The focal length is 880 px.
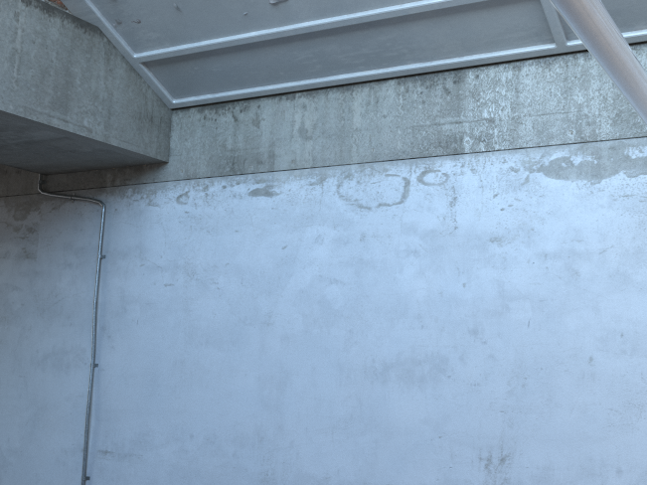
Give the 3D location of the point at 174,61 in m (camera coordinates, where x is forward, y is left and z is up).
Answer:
(5.27, 0.89, 1.09)

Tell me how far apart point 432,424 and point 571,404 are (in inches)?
28.6

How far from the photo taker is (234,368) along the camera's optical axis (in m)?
5.18

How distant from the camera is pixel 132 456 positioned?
548cm

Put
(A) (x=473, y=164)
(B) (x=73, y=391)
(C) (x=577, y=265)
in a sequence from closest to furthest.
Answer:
(C) (x=577, y=265) → (A) (x=473, y=164) → (B) (x=73, y=391)

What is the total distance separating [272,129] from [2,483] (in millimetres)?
3025

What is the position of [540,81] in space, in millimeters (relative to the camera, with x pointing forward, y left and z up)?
(4452, -1107, 820)

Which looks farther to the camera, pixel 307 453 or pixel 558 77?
pixel 307 453

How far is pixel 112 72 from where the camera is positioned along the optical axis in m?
5.22

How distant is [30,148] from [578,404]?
3.48 m

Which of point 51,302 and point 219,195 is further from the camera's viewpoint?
point 51,302

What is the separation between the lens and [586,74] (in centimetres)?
433

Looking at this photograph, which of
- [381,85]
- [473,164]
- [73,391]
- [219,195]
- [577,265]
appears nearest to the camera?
[577,265]

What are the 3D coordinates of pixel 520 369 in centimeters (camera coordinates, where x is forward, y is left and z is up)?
(433, -97, -62)

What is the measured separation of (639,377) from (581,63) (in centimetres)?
156

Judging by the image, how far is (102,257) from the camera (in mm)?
5807

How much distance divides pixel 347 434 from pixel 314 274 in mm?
896

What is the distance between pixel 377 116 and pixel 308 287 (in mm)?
1036

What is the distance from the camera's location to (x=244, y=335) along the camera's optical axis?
17.0 feet

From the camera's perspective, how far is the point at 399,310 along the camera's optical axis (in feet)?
15.4

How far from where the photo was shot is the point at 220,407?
5.19 m

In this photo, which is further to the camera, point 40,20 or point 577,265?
point 40,20

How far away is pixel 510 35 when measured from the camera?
14.5 ft
